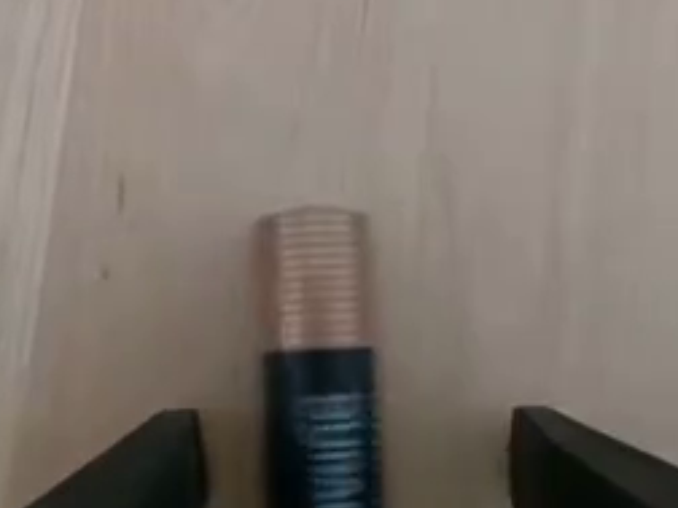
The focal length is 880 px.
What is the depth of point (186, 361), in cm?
10.3
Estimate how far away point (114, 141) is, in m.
0.10
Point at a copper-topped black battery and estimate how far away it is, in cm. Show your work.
Location: (321, 366)
Edge pixels: (267, 424), (375, 420)
Size in the image = sqrt((375 - 267)**2 + (424 - 420)**2) = 108 px
Actual size ~ 1.2 cm
Depth = focal length * actual size / size in the image = 880 * 1.2 / 108 = 9.8 cm
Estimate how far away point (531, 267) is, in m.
0.10
